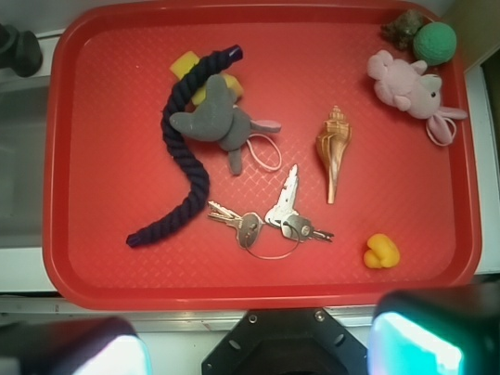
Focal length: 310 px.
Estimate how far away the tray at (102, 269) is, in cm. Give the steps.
Real span ≈ 40.4 cm
Edge pixels: (46, 155), (472, 155)
Span in the image = 472 - 46 = 426 px
Distance from the camera = focal length * real span / span in the image = 310 * 40.4 / 426 = 29.4 cm
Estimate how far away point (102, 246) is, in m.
0.284
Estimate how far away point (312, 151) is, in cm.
29.2
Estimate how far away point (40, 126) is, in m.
0.294
